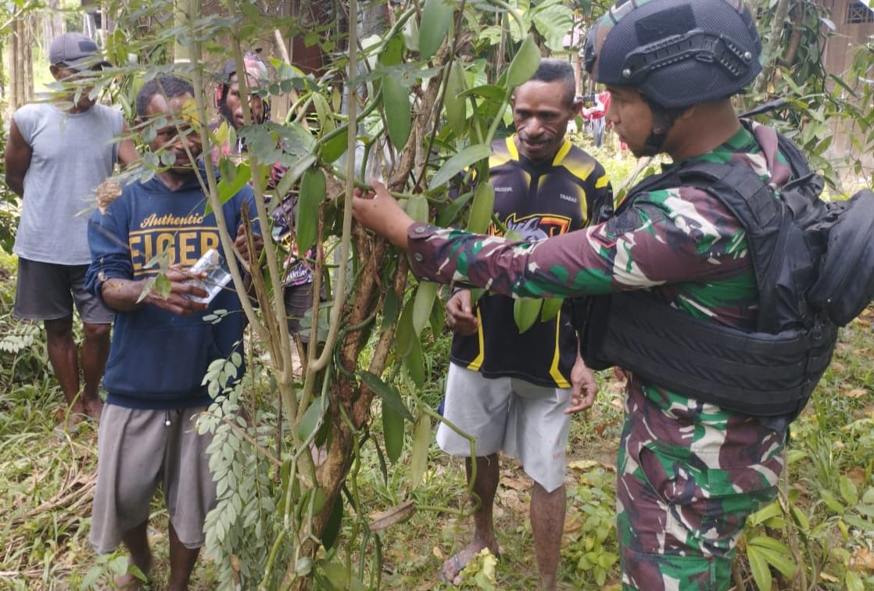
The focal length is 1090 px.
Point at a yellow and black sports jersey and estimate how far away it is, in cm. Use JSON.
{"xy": [535, 220], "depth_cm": 302.7}
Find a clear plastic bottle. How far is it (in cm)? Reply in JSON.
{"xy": [212, 276], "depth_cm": 270.7}
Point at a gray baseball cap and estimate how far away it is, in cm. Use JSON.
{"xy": [76, 52], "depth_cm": 382.5}
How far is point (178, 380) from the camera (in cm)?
278.3
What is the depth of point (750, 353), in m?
2.272
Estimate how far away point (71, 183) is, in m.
3.888
